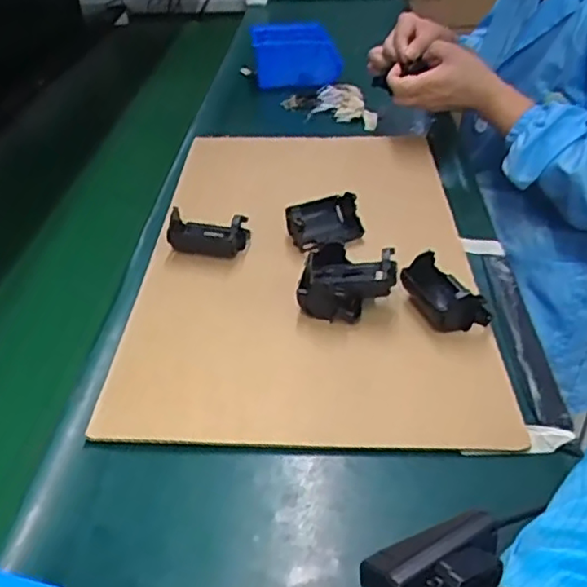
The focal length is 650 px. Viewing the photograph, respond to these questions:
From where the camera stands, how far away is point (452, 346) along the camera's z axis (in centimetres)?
52.2

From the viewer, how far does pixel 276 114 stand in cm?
96.8

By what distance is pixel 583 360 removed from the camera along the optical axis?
90.1 cm

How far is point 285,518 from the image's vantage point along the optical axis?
0.394 m

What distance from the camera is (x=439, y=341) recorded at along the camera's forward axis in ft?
1.714

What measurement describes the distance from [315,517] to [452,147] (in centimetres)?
64.9

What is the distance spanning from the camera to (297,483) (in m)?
0.416

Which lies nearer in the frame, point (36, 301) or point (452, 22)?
point (36, 301)

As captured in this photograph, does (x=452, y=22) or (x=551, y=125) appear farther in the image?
(x=452, y=22)

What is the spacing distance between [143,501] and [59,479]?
2.26 inches

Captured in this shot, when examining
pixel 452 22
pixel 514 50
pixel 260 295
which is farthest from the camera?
pixel 452 22

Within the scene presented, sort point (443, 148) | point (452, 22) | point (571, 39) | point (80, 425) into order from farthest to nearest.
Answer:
point (452, 22), point (443, 148), point (571, 39), point (80, 425)

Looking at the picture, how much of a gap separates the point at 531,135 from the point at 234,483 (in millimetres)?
512

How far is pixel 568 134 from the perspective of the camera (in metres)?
0.697

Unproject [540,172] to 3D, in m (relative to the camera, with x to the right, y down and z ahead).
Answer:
(0.272, -0.134, 0.714)

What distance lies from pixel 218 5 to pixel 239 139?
2.829 ft

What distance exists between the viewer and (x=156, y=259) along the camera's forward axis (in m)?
0.605

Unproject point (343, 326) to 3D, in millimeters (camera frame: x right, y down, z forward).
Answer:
(42, 27, 535)

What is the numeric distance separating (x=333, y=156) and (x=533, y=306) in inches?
12.77

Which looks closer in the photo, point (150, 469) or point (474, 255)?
point (150, 469)

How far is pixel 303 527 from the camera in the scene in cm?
38.7

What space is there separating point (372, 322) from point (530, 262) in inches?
14.61

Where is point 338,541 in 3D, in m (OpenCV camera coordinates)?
(0.027, 0.148, 0.383)
